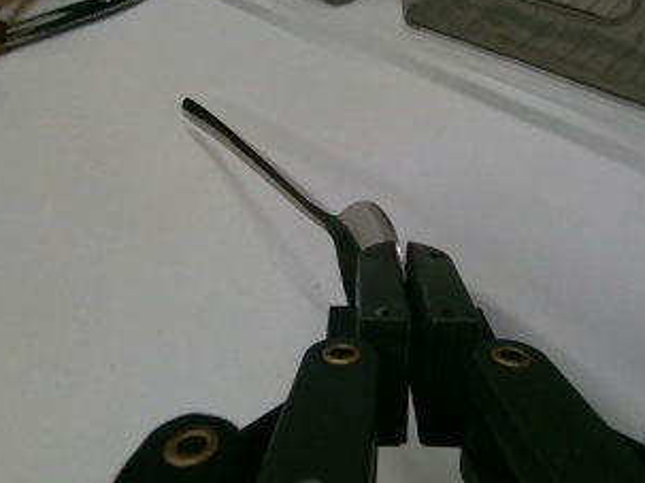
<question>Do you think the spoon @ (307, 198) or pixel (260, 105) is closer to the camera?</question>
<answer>It looks like the spoon @ (307, 198) is nearer.</answer>
